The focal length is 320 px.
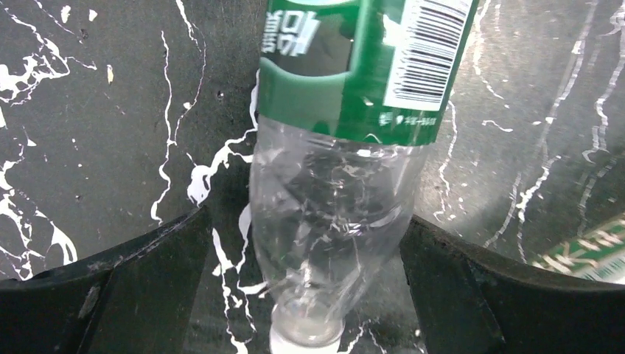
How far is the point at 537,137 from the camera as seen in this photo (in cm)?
14.2

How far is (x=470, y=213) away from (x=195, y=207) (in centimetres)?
13.6

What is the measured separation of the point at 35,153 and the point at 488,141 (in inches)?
8.58

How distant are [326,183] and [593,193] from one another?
0.448 feet

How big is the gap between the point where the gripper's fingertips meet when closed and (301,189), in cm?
4.6

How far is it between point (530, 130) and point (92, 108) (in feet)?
0.661

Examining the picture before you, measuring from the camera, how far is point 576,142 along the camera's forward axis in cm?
14.1

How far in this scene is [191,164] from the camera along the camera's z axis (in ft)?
0.506

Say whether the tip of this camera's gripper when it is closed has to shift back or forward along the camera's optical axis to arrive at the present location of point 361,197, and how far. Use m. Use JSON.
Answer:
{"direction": "back", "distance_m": 0.045}

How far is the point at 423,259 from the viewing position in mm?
119

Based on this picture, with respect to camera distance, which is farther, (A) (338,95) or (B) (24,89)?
(B) (24,89)

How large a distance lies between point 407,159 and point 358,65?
0.114 ft

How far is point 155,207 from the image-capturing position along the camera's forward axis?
16.2cm

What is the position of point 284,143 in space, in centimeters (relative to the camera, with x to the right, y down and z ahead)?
(-0.7, -1.2, 10.3)

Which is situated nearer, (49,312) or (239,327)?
(49,312)

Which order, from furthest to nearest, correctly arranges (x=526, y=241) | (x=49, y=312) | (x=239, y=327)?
(x=239, y=327) > (x=526, y=241) > (x=49, y=312)

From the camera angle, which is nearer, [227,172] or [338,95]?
[338,95]

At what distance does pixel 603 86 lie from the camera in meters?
0.134

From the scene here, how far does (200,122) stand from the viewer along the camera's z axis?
14.8 cm

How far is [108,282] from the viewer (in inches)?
3.02

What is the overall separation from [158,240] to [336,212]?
60 mm

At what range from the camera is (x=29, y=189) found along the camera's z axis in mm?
163

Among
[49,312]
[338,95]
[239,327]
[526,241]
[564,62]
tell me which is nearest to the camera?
[49,312]

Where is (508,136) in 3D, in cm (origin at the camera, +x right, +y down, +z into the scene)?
(9.1, -2.0, 14.2)

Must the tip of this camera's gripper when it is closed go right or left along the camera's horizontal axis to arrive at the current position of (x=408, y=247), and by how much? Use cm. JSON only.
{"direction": "right", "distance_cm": 4.6}

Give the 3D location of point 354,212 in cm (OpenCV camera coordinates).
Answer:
(1.6, 1.1, 10.7)

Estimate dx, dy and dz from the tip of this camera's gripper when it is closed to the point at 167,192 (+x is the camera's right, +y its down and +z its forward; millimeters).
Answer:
(-68, -13, 10)
